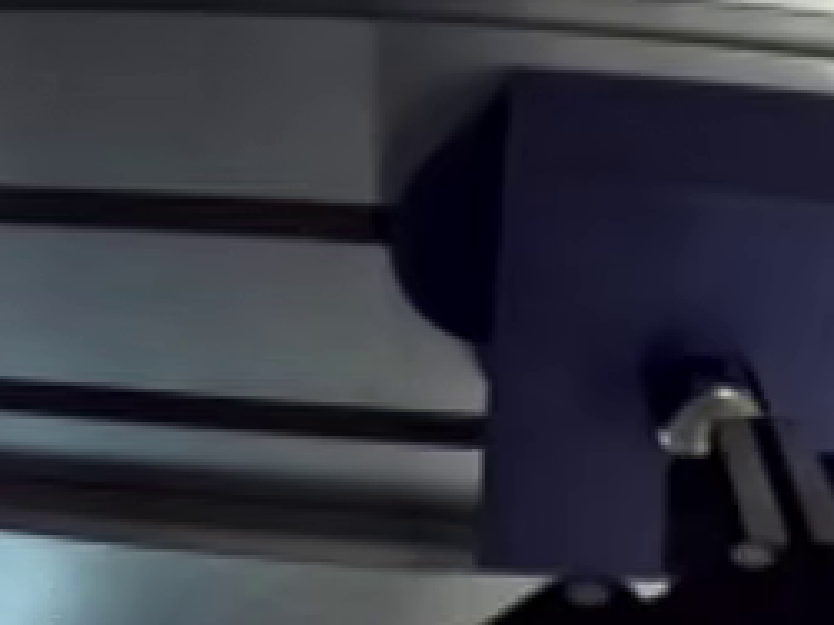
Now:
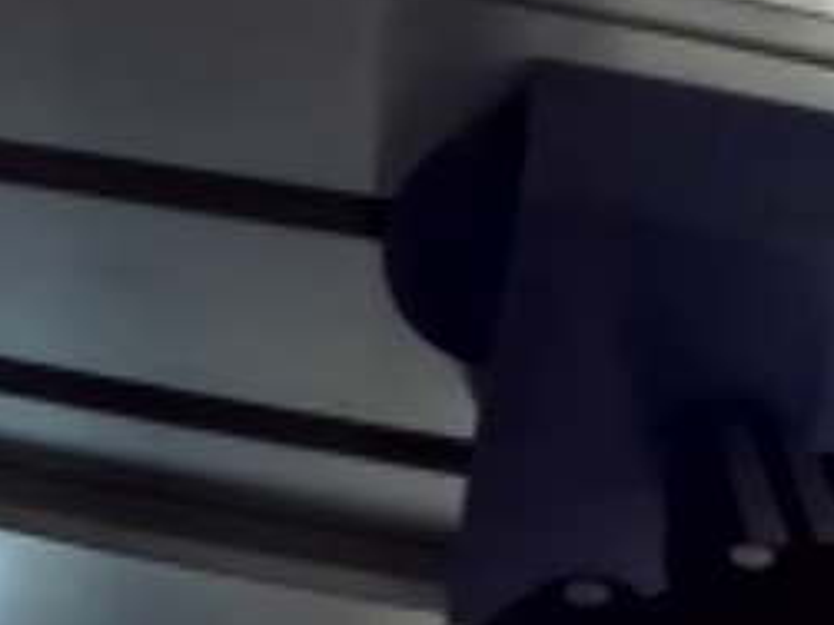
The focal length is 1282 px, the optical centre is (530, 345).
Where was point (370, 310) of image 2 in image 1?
[385, 307]
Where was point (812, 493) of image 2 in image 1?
on the gripper
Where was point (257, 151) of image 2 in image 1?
[268, 175]
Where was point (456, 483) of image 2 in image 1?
[475, 456]
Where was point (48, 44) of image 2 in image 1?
[72, 98]
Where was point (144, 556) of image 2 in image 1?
[198, 552]
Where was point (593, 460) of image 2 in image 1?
[586, 409]
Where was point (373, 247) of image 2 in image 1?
[382, 251]
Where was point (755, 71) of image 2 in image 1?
[702, 61]
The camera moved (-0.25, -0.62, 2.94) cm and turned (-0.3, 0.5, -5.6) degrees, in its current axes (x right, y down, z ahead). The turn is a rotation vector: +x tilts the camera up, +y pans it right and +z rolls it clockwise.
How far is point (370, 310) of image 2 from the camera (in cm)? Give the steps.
In image 1: (385, 307)
Lens distortion: small
With the camera's turn undone = (385, 307) rotated by (0.3, -0.5, 5.6) degrees = (378, 286)
Parallax in y = 286 - 310 = -24 px
Pixels from centre = 286 - 345 = -59 px
Depth = (focal length * move down - pixels from centre * move ahead) / parallax = (1282 * (-0.62) - (-59) * 2.94) / (-24) = (-794.84 - (-173.46)) / (-24) = -621.38 / (-24) = 25.9 cm
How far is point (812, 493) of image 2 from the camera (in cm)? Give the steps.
In image 1: it moves with the camera, so can't triangulate
Depth by eye ≈ 15.4 cm
